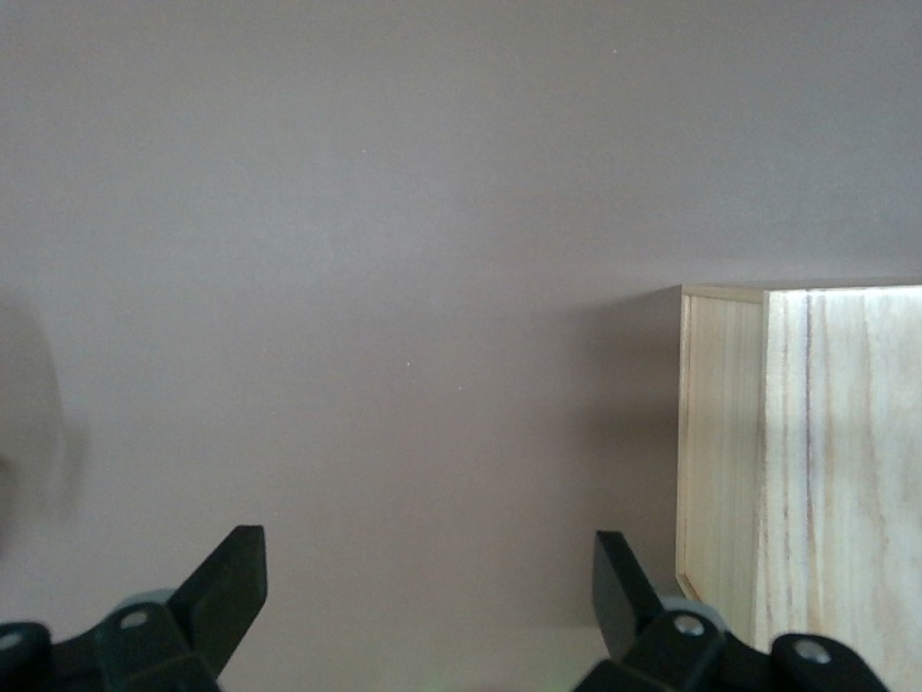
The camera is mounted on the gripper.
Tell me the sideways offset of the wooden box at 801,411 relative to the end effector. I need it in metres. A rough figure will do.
right: 0.26 m

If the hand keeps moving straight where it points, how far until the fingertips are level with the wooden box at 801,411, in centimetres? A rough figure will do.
25 cm

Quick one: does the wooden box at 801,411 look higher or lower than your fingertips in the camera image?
higher

